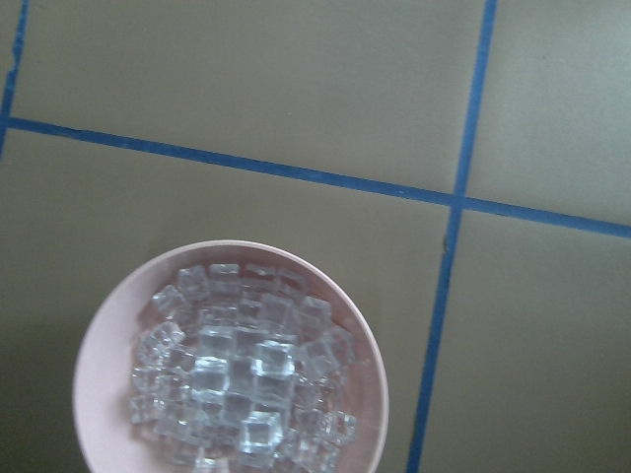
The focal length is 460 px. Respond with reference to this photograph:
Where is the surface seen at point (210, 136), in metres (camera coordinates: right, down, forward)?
(-0.092, -0.086, 0.396)

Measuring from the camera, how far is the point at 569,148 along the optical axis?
0.381m

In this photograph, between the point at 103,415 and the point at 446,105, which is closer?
the point at 103,415

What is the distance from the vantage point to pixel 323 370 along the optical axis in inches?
12.77

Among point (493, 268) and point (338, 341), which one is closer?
point (338, 341)

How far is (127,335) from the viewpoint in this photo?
13.25 inches

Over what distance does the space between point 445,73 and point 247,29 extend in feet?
0.573

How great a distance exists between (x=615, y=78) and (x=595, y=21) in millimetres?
52

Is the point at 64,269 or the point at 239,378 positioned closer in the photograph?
the point at 239,378

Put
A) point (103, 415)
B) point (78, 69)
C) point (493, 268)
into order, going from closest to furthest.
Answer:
point (103, 415) < point (493, 268) < point (78, 69)

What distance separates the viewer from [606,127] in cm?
37.9

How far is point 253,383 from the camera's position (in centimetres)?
32.7

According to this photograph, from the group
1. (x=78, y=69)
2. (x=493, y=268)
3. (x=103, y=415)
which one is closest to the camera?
(x=103, y=415)

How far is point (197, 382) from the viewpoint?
33.4cm

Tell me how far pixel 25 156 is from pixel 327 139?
26.8 centimetres

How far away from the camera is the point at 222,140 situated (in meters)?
0.395

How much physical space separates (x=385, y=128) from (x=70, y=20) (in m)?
0.296

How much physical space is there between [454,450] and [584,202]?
0.232m

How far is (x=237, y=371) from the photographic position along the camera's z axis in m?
0.329

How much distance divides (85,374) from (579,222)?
1.283ft

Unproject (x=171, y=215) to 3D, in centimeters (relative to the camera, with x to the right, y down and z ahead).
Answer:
(-12.6, -1.7, 39.4)

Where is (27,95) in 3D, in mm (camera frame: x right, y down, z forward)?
(-258, -125, 405)

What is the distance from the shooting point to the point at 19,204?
0.401 meters
